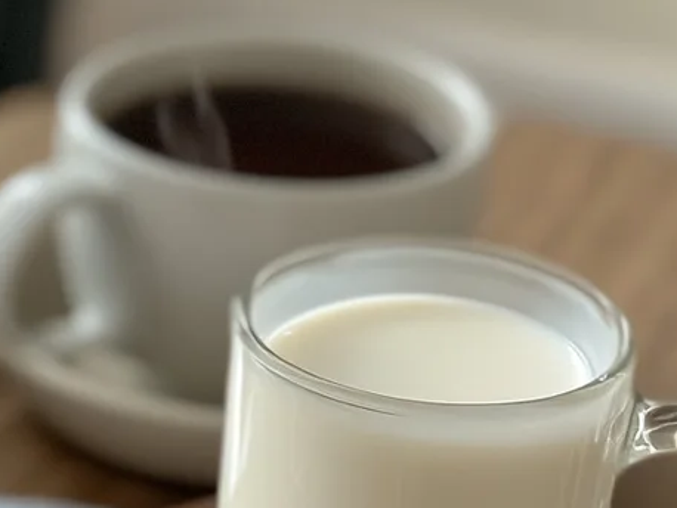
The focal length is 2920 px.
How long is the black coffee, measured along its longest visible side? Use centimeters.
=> 8.7
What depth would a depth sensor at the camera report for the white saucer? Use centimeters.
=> 75.4
